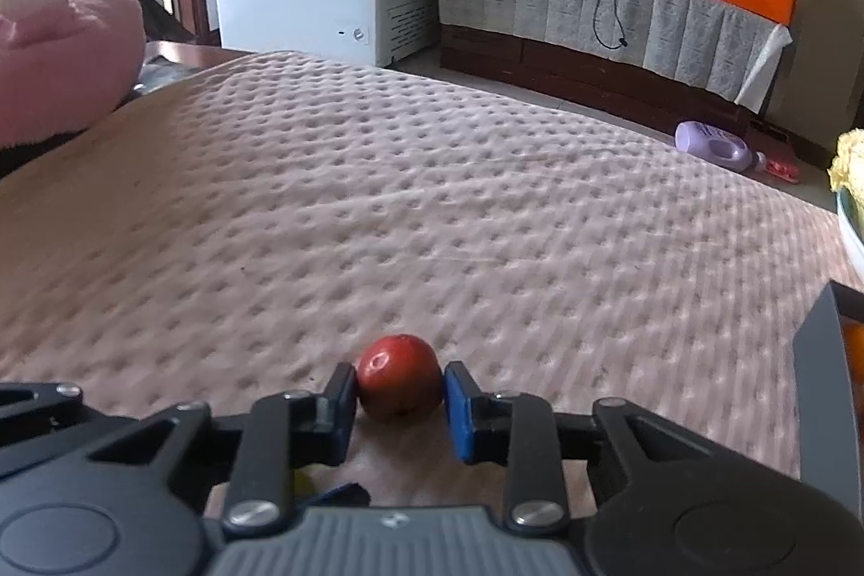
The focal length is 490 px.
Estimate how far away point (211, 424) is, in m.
0.086
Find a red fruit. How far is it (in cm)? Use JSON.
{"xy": [398, 371], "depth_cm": 14.0}
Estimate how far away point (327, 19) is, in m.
1.637
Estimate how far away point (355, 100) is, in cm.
38.0
